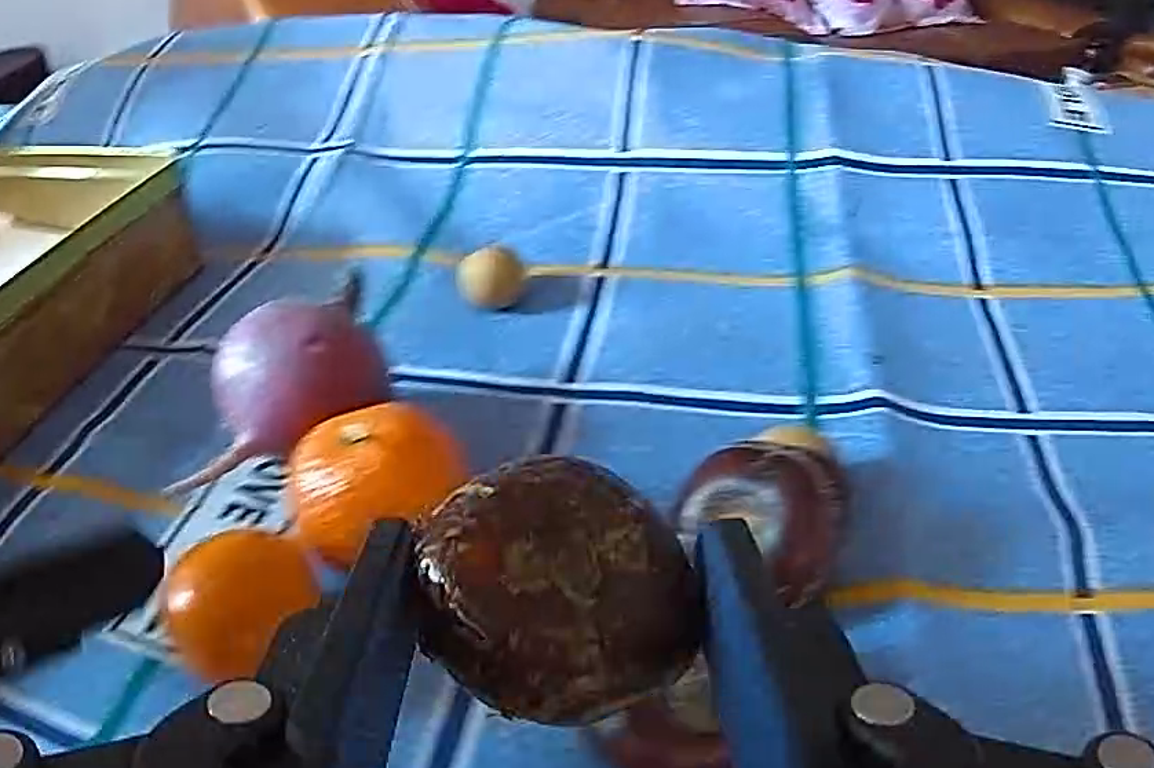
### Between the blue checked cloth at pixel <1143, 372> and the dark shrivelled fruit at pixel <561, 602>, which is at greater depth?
The blue checked cloth.

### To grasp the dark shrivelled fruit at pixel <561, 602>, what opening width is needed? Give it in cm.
Around 3.7 cm.

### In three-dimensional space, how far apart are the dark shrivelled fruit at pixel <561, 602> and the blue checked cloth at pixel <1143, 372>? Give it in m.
Around 0.263 m.

